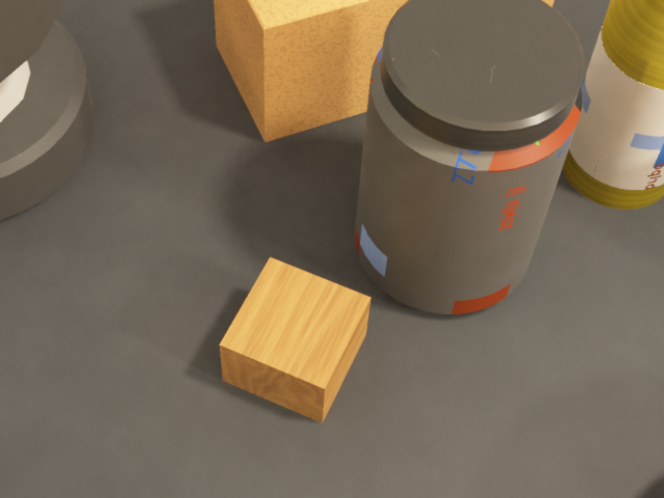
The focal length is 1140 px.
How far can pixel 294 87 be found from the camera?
0.51m

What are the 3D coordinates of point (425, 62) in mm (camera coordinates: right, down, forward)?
(33, -65, 396)

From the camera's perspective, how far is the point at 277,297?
451 millimetres

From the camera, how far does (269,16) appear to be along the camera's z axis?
0.47m

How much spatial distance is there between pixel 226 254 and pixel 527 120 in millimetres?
166

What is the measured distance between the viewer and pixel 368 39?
50.3cm

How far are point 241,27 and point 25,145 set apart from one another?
0.353 feet

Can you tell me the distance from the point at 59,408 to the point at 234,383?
70mm

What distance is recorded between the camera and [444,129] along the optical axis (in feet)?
1.27

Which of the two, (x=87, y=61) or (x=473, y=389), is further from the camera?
(x=87, y=61)

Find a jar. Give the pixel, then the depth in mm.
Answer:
(464,147), 392 mm

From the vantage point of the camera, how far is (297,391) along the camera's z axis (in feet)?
1.45

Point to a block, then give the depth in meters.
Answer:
(295, 339), 0.441 meters

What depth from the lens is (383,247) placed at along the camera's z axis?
1.510ft

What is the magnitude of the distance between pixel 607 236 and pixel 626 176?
0.03m

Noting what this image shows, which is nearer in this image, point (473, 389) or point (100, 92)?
point (473, 389)

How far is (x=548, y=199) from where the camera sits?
0.44 meters

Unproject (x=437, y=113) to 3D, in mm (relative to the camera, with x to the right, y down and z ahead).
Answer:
(36, -46, 385)
